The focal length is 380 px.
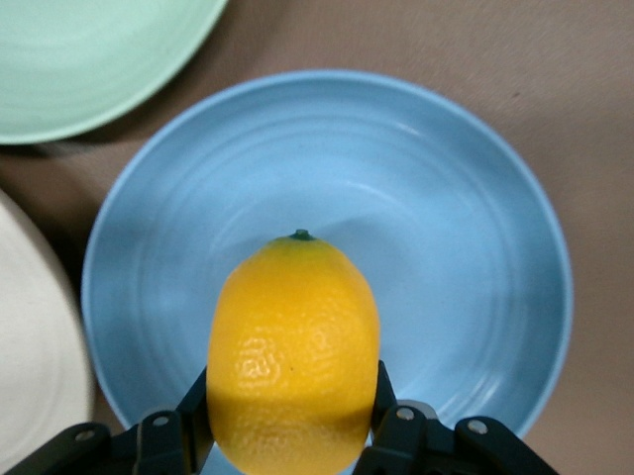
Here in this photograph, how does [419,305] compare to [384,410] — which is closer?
[384,410]

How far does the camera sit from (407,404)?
121mm

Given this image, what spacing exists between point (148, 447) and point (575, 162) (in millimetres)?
189

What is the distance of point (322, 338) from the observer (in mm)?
114

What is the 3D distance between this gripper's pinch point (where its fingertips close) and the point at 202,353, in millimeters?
47

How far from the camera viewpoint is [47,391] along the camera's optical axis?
0.174m

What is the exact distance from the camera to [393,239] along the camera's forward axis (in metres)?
0.165

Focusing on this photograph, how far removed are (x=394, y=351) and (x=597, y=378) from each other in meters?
0.103

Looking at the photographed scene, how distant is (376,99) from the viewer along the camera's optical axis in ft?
0.484

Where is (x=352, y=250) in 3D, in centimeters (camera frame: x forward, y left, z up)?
(16.8, -1.4, -0.5)

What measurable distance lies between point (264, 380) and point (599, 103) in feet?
0.562

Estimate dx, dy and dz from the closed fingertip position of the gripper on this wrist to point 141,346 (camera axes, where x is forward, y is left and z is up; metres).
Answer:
(0.003, 0.067, 0.013)

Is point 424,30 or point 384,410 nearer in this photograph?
point 384,410

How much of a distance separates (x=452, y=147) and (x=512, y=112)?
1.27 inches

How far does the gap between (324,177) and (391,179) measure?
0.028 metres

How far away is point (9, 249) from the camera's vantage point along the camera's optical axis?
14.9cm

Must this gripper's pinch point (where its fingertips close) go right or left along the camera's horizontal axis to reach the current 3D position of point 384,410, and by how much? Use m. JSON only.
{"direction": "right", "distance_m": 0.031}

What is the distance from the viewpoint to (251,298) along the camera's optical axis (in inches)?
4.70

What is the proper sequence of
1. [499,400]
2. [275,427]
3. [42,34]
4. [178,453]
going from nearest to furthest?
[178,453] → [275,427] → [42,34] → [499,400]

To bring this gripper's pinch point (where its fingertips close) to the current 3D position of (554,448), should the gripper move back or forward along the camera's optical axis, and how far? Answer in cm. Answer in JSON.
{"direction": "forward", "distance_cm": 3.1}

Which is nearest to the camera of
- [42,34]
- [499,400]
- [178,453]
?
[178,453]

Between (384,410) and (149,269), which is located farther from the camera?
(149,269)

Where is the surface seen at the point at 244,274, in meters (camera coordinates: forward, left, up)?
(0.128, 0.025, -0.012)

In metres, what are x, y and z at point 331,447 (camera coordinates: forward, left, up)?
(0.113, -0.004, -0.062)

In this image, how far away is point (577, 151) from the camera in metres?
0.163

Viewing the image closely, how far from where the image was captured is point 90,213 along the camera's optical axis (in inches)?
6.81

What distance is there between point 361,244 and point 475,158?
2.29 inches
